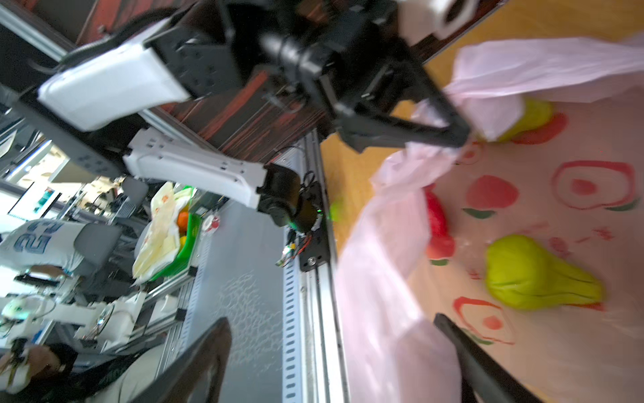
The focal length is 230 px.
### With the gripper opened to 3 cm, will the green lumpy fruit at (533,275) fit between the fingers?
no

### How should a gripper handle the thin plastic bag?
Pinch an edge gently, avoid tearing

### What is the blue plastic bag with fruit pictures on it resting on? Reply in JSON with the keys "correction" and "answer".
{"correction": "The bag is pinkish-white, not blue.", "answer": "a wooden surface"}

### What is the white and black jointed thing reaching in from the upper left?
It is a robot arm with a gripper.

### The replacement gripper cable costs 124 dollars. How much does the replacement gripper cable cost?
The replacement gripper cable costs 124 dollars.

